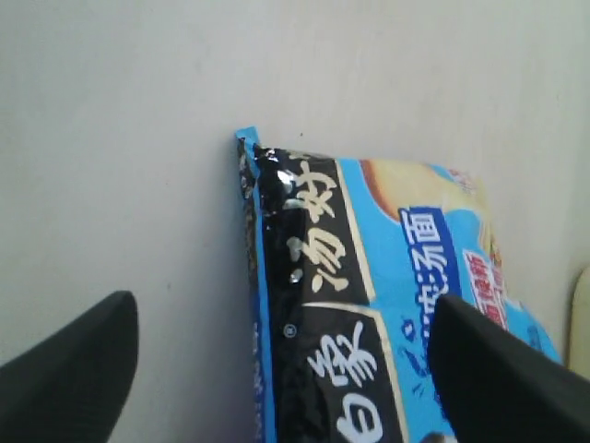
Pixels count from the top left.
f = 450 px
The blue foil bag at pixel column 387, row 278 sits 18.7 centimeters from the camera.
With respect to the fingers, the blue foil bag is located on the right.
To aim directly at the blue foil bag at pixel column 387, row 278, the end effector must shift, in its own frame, down.
